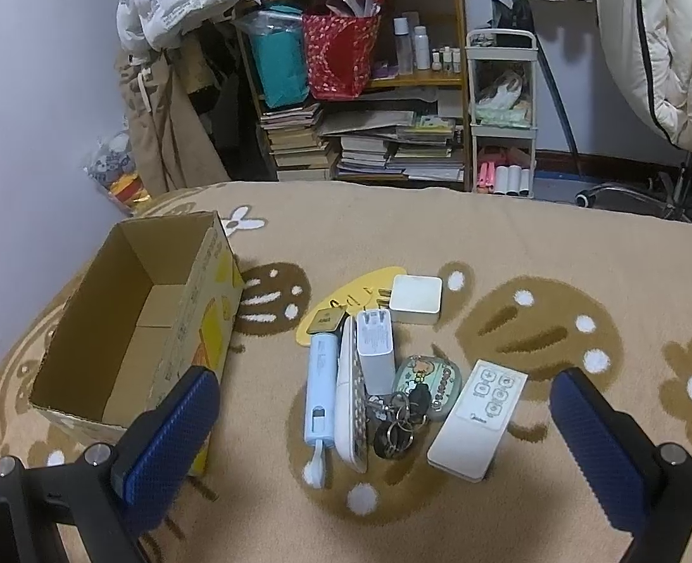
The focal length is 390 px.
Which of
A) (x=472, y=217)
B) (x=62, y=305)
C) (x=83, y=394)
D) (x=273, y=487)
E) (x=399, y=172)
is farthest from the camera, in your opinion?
(x=399, y=172)

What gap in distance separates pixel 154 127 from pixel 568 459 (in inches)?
53.29

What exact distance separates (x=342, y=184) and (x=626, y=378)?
0.494 m

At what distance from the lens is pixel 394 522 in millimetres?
254

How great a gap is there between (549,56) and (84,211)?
5.689 ft

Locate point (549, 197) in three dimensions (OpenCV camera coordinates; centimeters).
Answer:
(69.0, -28.2, 118.1)

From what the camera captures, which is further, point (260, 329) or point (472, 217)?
point (472, 217)

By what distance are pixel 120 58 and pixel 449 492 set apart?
142.4cm

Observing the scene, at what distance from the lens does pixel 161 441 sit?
0.079m

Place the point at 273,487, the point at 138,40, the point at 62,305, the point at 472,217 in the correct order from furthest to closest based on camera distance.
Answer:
the point at 138,40, the point at 62,305, the point at 472,217, the point at 273,487

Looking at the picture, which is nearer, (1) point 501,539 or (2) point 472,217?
(1) point 501,539

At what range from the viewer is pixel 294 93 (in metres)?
1.088

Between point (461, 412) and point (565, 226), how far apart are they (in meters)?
0.303

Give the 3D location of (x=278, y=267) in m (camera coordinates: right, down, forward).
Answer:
(-0.085, -0.017, 0.485)

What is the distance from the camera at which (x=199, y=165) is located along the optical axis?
4.136 feet

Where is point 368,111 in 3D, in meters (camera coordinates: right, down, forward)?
(0.064, -0.542, 1.170)

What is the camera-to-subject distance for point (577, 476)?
239mm

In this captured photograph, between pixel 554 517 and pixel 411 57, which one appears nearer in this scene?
pixel 554 517

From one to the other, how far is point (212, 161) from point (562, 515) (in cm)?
134.2

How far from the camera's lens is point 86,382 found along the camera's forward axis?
33.5 centimetres

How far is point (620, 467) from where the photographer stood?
0.201ft

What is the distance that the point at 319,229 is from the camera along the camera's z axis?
20.90 inches

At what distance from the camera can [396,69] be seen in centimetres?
105.4
